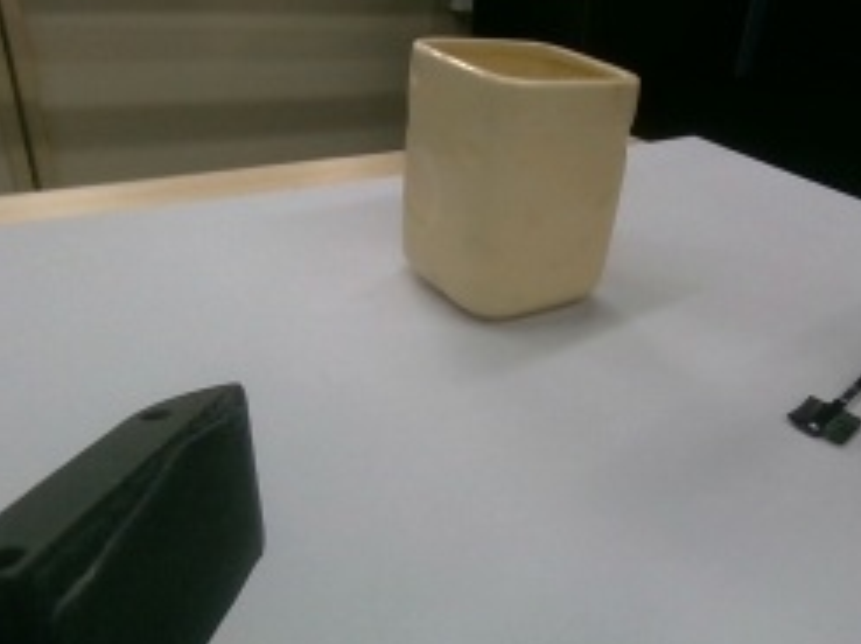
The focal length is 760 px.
How far should the jaws open to grab the cup?
A. 36.2 centimetres
B. 10.0 centimetres
C. 19.0 centimetres
D. 69.0 centimetres
B. 10.0 centimetres
What's the distance from my viewpoint to the small black brush?
A. 34.7 centimetres
B. 71.1 centimetres
C. 145.8 centimetres
A. 34.7 centimetres
